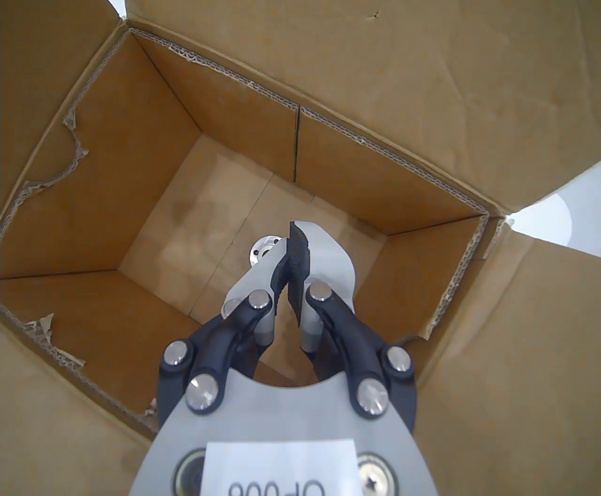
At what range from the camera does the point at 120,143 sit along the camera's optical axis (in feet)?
0.670

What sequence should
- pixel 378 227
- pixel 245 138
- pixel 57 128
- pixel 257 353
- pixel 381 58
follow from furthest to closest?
pixel 378 227 > pixel 245 138 > pixel 57 128 > pixel 381 58 > pixel 257 353

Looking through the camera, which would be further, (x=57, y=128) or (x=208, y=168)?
(x=208, y=168)

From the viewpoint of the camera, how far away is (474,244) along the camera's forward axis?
0.472 ft

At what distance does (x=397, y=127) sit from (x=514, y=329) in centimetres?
13.5

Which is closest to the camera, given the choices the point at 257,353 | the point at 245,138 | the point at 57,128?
the point at 257,353

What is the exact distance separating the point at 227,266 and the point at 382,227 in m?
0.203

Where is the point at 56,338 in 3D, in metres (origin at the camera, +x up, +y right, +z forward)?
(-0.070, -0.169, 0.148)

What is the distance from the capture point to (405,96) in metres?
0.120

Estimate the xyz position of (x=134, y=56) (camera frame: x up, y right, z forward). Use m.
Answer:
(0.148, -0.128, 0.169)

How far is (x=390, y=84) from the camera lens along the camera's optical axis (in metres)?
0.120

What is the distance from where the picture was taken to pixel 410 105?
0.122 meters

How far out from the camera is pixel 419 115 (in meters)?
0.123

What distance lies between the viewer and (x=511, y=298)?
0.124 m

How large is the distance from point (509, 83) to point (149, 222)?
0.364 metres

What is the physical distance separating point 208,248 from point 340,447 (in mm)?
280

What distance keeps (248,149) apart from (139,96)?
0.117m

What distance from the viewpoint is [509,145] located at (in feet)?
0.370

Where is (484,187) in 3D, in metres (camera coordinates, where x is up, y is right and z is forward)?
(0.032, 0.117, 0.131)

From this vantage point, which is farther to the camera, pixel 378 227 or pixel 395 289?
pixel 378 227

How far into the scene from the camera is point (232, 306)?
84 millimetres

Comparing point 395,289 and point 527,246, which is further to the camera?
point 395,289

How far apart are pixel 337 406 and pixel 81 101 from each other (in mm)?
243
